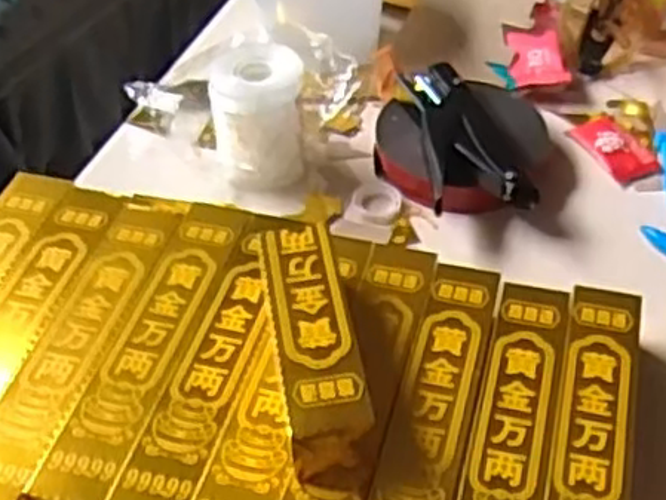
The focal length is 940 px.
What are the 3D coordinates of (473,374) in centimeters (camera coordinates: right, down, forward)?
(8.1, 7.2, 53.0)

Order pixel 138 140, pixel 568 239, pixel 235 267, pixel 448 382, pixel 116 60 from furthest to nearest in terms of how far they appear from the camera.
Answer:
pixel 116 60, pixel 138 140, pixel 568 239, pixel 235 267, pixel 448 382

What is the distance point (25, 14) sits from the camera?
48.61 inches

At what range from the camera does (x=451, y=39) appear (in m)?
0.797

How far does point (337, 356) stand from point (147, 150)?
0.299 m

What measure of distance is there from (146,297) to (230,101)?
6.64 inches

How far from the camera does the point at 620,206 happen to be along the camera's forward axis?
677mm

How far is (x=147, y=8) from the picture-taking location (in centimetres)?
146.9

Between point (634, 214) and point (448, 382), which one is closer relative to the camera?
point (448, 382)

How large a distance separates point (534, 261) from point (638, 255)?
7.2 centimetres

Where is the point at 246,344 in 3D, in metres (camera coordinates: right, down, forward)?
(-0.050, 0.056, 0.555)

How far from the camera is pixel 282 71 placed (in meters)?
0.684

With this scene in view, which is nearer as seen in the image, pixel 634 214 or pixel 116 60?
pixel 634 214

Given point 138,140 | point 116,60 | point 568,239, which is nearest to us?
point 568,239

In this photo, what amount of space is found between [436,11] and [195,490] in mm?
495

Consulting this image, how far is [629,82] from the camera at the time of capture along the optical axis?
0.793 metres

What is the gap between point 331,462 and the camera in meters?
0.486

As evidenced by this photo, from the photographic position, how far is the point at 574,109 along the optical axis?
2.529 feet

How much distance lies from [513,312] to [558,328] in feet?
0.094

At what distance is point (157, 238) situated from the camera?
0.620 m

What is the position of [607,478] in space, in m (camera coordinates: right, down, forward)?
(0.144, 0.120, 0.478)

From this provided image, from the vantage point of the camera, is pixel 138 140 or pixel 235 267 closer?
pixel 235 267

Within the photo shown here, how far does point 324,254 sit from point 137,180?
22.8 cm
